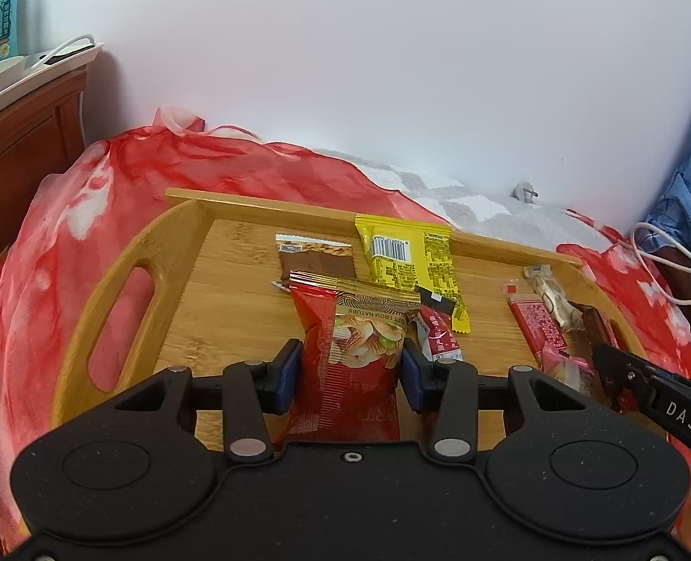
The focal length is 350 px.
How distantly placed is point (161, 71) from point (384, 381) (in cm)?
46.9

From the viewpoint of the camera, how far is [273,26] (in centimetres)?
32.8

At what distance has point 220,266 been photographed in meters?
0.220

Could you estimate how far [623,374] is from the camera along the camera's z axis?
0.148 metres

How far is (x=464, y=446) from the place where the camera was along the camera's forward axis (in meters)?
0.062

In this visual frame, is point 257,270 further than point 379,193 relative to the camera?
No

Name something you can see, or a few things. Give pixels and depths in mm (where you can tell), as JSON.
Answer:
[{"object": "wooden cabinet", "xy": [24, 123]}, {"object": "small red packet", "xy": [441, 337], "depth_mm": 188}, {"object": "wooden tray", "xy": [168, 253], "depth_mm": 200}, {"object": "red bar", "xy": [539, 325], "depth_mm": 227}, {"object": "pale nougat bar", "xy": [553, 295], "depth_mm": 246}, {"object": "brown bar", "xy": [315, 260], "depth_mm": 224}]

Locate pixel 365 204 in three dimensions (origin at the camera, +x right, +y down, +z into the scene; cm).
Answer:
(1.9, -7.1, 32.1)

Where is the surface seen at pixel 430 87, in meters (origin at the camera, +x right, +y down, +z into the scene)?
(0.107, -0.243, 0.384)

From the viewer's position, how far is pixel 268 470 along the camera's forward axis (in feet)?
0.184

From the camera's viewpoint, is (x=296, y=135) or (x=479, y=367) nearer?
(x=479, y=367)

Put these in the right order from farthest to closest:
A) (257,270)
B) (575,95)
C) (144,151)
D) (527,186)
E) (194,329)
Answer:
(527,186)
(575,95)
(144,151)
(257,270)
(194,329)

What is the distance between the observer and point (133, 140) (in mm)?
350

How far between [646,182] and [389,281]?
60.3cm

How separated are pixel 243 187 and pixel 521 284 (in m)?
0.259

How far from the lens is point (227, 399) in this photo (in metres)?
0.080

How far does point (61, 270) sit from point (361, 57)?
387mm

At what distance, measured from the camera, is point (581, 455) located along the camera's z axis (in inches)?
1.97
